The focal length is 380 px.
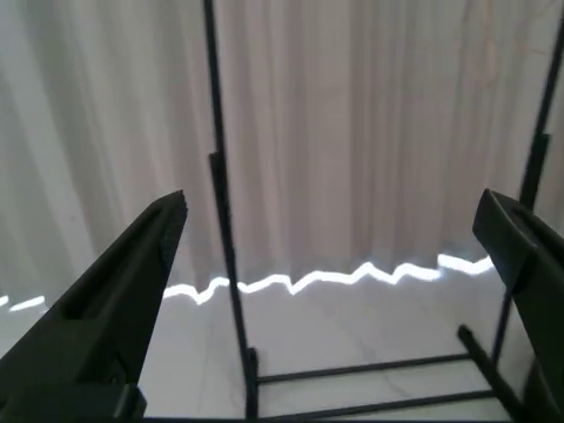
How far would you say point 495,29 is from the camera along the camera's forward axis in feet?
4.096

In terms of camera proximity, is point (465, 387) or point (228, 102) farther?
point (228, 102)

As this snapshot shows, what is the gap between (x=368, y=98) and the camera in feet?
4.379

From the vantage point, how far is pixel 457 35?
4.116 ft

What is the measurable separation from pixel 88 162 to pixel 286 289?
2.815ft

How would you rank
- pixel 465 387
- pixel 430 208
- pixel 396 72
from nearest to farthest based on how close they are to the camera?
pixel 465 387 → pixel 396 72 → pixel 430 208

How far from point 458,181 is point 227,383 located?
1.146m

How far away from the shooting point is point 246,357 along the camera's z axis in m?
1.013

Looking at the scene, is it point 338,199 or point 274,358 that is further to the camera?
point 338,199

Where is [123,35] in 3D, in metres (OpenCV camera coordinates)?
(-0.481, -0.538, 1.187)

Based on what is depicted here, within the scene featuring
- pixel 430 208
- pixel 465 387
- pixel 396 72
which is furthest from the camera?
pixel 430 208

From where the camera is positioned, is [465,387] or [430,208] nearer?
[465,387]

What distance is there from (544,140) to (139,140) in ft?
3.913

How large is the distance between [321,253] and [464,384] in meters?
0.717

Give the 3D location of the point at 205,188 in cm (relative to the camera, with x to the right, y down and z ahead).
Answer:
(-28.3, -8.5, 143.3)

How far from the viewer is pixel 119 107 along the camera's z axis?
128.6 cm

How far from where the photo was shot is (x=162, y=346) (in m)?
1.305

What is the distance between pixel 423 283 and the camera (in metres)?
1.516

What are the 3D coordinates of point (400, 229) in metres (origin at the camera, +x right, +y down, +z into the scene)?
(0.493, 0.076, 1.576)

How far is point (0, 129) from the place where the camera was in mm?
1282

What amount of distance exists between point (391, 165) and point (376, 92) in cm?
28.3

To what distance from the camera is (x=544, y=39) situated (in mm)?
1265

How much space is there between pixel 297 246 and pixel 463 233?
0.725 meters
